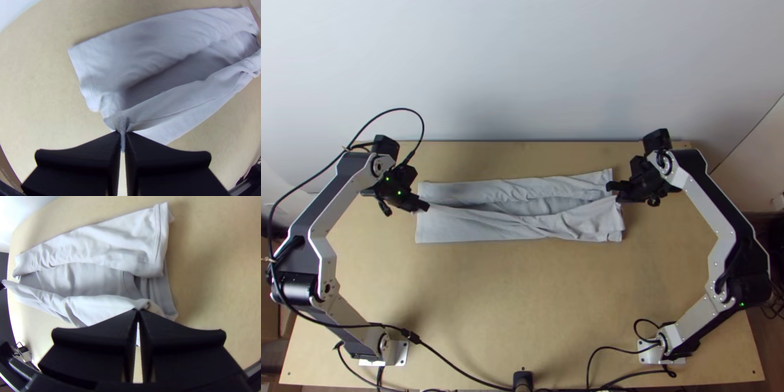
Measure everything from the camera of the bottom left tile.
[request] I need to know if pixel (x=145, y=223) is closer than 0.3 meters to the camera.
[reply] yes
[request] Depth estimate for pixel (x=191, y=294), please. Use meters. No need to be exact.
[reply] 0.19 meters
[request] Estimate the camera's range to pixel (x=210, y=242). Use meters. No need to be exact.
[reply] 0.17 meters
